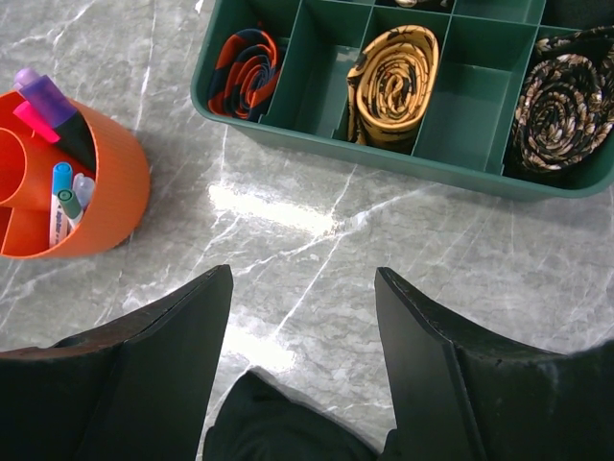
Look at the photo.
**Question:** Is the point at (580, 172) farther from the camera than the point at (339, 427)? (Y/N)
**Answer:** N

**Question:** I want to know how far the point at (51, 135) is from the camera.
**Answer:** 30.7 centimeters, roughly.

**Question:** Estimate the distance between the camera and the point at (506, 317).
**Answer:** Estimated at 30.8 centimeters.

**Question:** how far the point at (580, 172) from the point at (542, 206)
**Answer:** roughly 5.2 centimeters

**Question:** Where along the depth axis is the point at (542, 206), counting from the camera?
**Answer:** Its depth is about 30.9 centimeters.

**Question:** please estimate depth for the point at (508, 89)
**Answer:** The depth is 31.6 centimeters.

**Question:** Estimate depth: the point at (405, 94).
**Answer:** The point at (405, 94) sits about 30.0 centimeters away.

